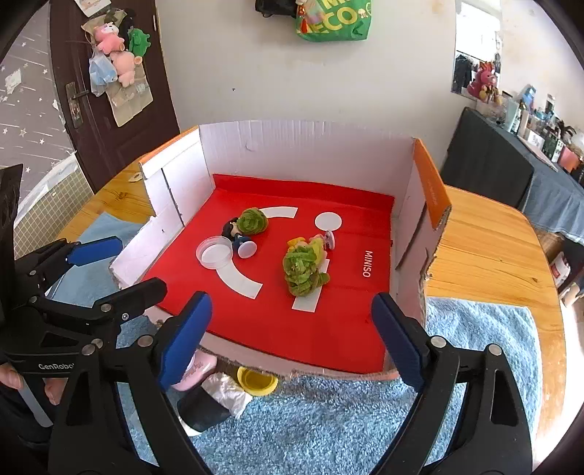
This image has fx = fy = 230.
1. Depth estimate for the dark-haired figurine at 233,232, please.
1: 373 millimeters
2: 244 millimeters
2
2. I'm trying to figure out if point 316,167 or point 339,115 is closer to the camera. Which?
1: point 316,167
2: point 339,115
1
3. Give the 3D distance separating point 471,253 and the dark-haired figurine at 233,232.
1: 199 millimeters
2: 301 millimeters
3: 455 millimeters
2
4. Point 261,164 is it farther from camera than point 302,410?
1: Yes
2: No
1
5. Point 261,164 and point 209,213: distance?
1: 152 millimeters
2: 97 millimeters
2
